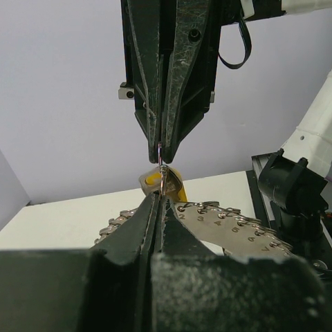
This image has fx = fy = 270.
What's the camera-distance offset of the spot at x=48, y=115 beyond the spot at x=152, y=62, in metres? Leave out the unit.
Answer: 0.603
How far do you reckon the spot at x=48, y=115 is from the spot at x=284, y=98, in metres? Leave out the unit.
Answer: 0.636
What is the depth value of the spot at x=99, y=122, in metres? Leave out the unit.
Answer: 0.760
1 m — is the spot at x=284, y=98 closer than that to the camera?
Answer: Yes
